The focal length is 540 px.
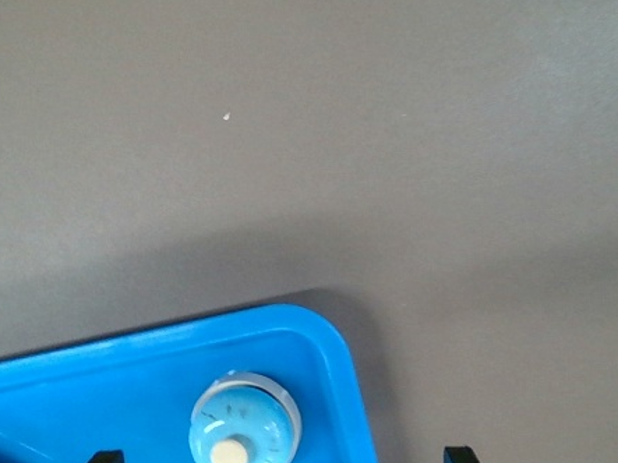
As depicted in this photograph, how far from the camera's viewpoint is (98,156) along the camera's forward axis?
32.1cm

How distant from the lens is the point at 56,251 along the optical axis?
1.089 feet

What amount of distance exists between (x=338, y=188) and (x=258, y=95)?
0.068m

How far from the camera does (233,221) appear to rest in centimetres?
31.2

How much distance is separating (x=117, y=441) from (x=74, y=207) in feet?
0.491

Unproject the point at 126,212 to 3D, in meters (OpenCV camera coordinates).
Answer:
(-0.108, -0.011, 0.322)

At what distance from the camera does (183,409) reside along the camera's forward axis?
328mm

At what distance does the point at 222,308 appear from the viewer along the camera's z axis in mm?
319

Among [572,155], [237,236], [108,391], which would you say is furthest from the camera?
[108,391]

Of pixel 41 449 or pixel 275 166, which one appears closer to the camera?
pixel 275 166

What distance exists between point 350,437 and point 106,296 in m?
0.169

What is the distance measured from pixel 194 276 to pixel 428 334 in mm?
140

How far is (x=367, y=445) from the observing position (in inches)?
11.09

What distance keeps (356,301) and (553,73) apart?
15.9 cm

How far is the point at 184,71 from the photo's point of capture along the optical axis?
308mm

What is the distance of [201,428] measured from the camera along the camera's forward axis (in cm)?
29.1

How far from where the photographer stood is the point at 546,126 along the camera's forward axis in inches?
11.06

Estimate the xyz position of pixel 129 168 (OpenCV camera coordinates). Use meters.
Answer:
(-0.105, -0.037, 0.319)

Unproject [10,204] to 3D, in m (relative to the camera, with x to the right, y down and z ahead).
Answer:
(-0.183, -0.016, 0.333)

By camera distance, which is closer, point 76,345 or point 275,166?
point 275,166

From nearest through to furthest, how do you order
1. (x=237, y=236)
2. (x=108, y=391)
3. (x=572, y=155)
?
(x=572, y=155) → (x=237, y=236) → (x=108, y=391)

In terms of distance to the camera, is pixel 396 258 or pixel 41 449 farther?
pixel 41 449

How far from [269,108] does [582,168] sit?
0.170 metres
